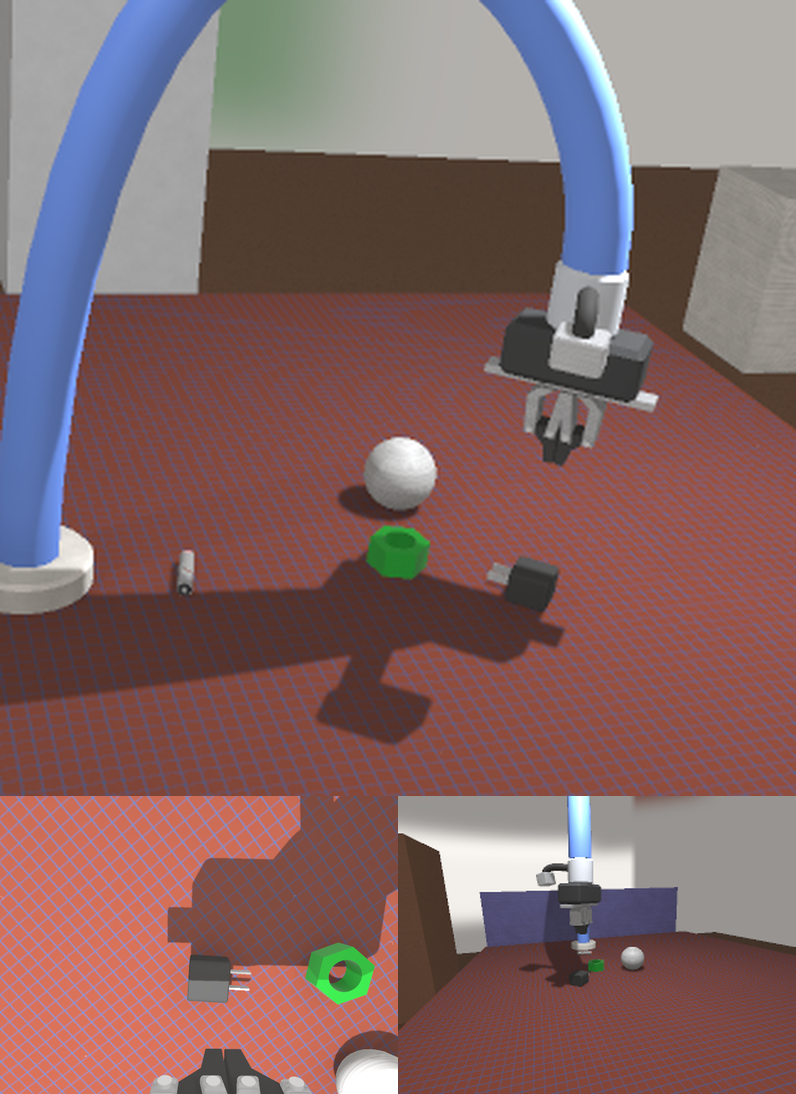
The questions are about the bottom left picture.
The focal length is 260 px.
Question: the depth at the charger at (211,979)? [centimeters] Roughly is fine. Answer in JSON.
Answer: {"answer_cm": 18}

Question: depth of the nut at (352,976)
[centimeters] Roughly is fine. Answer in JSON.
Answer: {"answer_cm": 20}

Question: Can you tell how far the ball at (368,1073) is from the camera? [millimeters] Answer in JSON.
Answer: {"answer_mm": 181}

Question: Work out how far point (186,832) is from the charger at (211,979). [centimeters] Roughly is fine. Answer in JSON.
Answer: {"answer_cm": 11}

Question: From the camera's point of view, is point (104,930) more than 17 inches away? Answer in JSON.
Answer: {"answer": false}

